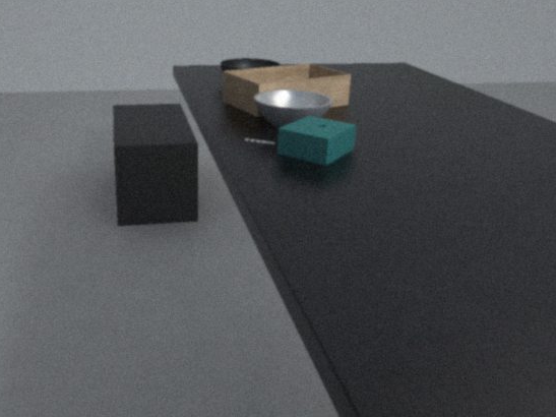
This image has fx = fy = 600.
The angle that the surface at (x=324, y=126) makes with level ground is 1 deg.
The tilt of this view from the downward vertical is 66 deg.
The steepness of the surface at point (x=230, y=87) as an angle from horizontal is 90 deg.
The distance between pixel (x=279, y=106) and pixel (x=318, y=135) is 14.9 centimetres.
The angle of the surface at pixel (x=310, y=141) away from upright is 0 deg.
